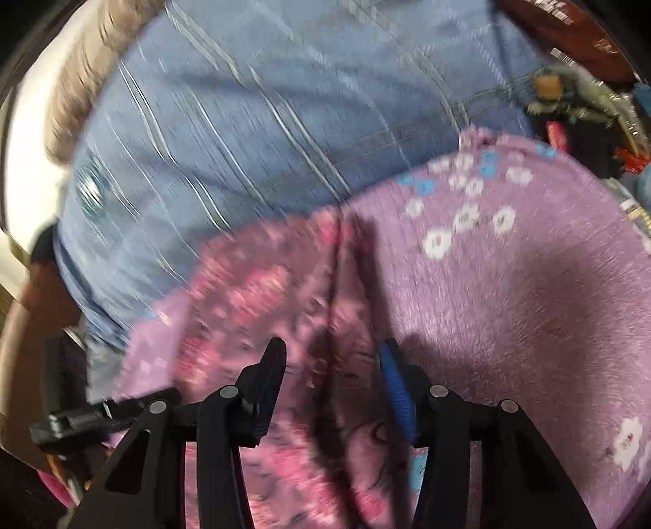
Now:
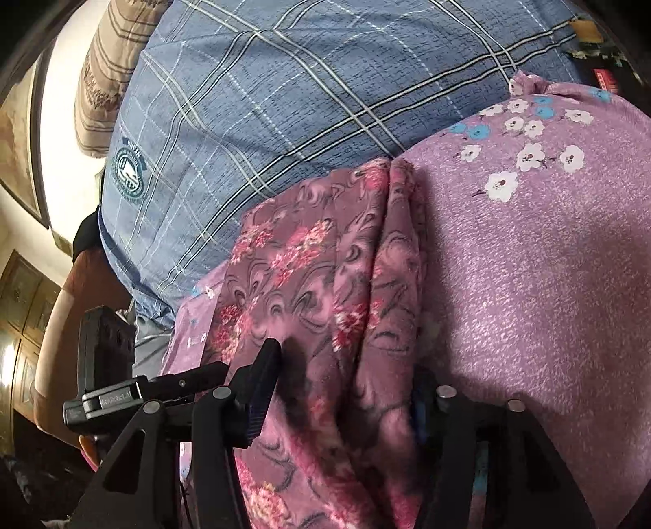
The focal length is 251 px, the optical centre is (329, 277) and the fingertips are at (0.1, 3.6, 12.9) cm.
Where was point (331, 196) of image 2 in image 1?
[287, 243]
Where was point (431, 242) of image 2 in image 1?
[374, 291]
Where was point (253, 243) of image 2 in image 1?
[213, 280]
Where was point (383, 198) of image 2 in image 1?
[335, 251]
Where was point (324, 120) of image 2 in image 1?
[284, 164]
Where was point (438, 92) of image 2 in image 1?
[391, 144]
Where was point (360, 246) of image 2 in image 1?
[318, 299]
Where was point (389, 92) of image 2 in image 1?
[347, 142]
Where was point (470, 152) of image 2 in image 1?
[414, 206]
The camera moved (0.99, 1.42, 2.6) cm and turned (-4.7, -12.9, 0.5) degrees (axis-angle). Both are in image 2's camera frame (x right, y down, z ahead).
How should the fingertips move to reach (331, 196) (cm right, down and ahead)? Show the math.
In image 1: (287, 243)
Lens distortion: too large to triangulate
Estimated depth ≈ 17.7 cm
Right of the camera ≈ 0.1 cm
Down from the camera ≈ -5.9 cm
Offset = (right, down, depth) - fingertips = (0.1, -5.9, 17.7) - (0.1, 3.6, 12.9) = (0.0, -9.5, 4.8) cm
Would closing now pinch that exact spot? no
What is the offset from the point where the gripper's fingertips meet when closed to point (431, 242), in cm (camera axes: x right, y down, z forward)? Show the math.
In image 1: (374, 291)
Lens distortion: small
With the camera's turn undone = (374, 291) rotated by (4.7, 12.9, -0.5) degrees = (436, 270)
Disparity in y = 270 - 242 = 28 px
Pixels from centre = 270 - 277 = -7 px
Depth = (focal length × move down - pixels from centre × move ahead) / disparity = (251 × 1.42 - (-7) × 2.6) / 28 = (356.42 - (-18.2)) / 28 = 374.62 / 28 = 13.4 cm
Right of the camera ≈ 5.8 cm
Down from the camera ≈ -2.0 cm
Offset = (right, down, depth) - fingertips = (5.8, -2.0, 13.4) - (0.1, 3.6, 12.9) = (5.7, -5.6, 0.5) cm
Would closing now pinch that exact spot? no
